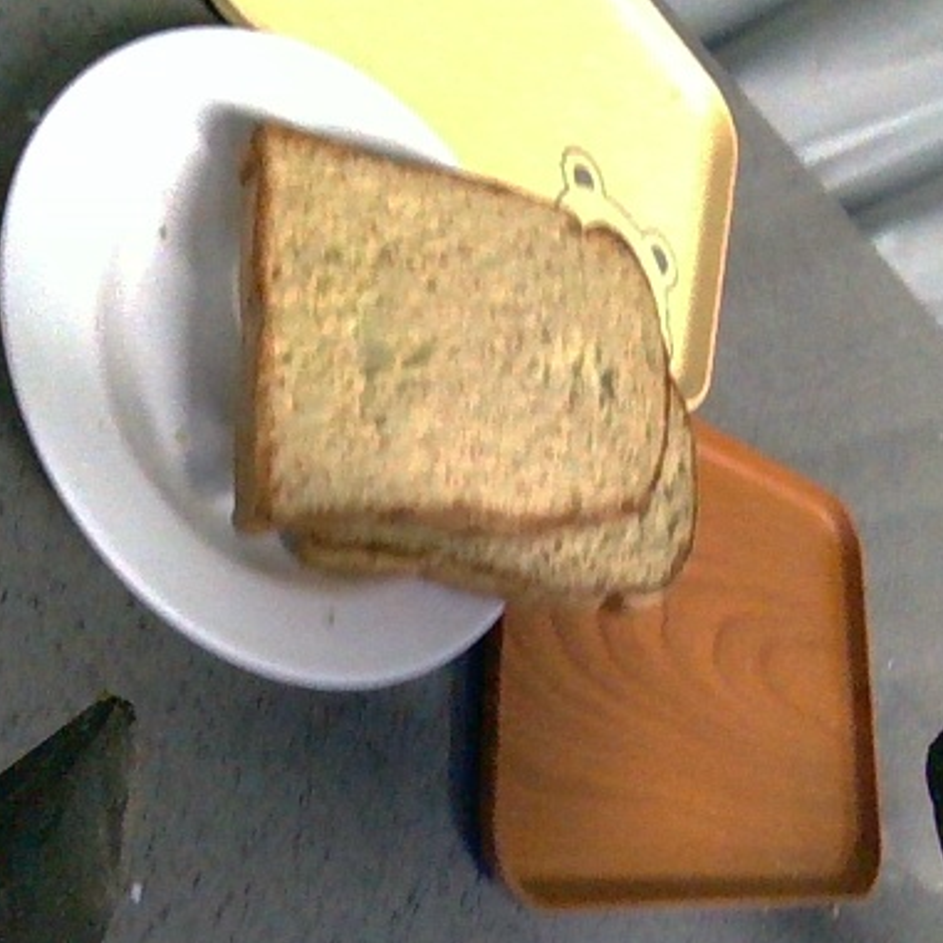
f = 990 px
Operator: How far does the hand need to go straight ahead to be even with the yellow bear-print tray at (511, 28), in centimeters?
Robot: ~41.6 centimeters
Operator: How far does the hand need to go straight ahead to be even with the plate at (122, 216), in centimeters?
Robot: ~19.3 centimeters
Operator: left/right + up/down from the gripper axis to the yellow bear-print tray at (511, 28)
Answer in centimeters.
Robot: right 2.3 centimeters, then up 4.2 centimeters
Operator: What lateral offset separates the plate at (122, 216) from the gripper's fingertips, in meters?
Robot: left 0.094 meters
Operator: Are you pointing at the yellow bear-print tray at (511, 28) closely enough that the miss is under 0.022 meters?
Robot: no
